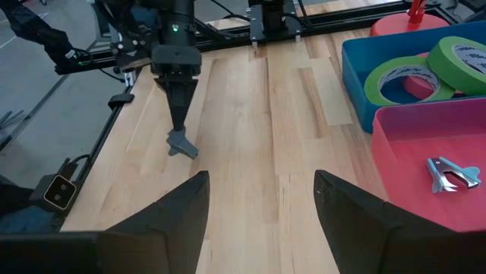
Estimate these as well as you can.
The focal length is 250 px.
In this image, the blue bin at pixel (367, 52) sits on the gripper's right.
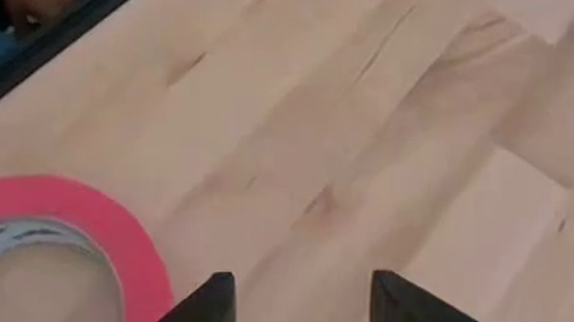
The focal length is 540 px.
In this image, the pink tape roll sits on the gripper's left.
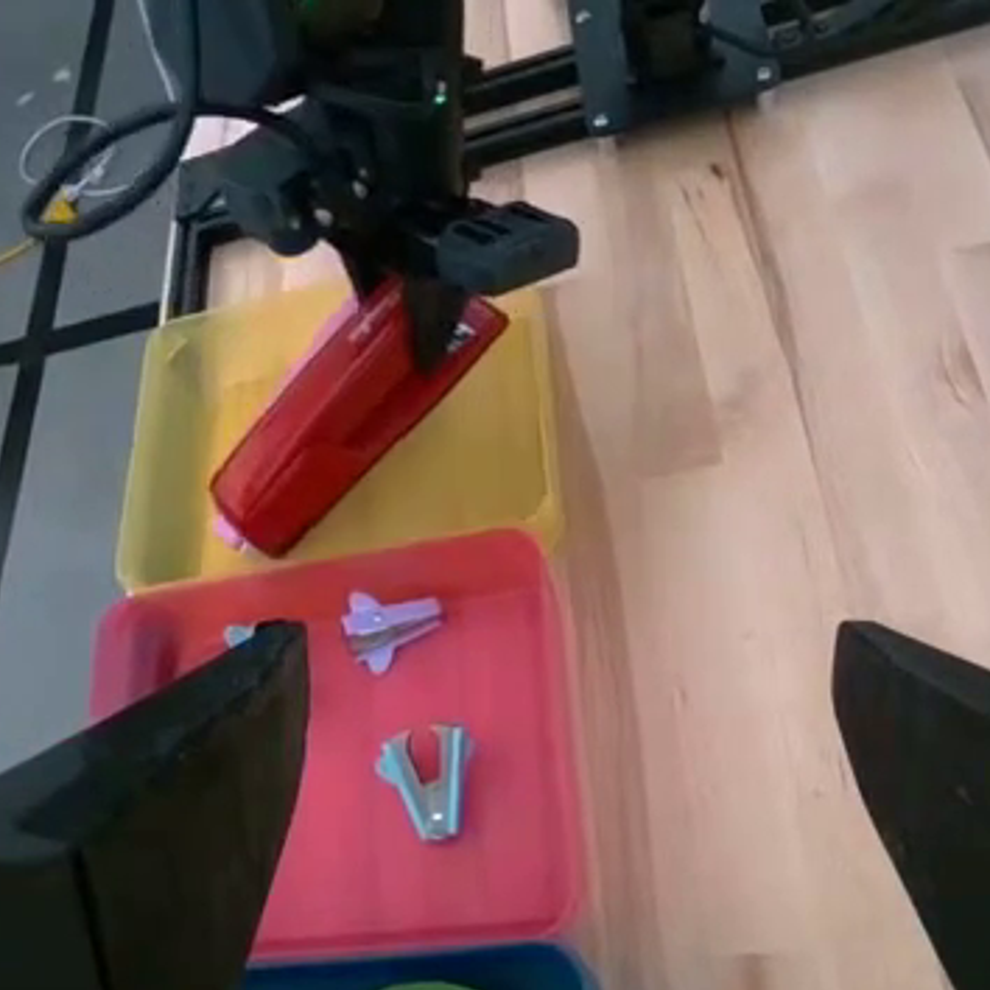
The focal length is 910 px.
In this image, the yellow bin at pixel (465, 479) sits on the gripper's left.
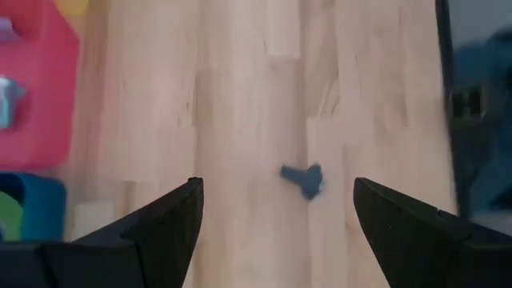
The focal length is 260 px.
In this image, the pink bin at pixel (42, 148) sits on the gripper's left.
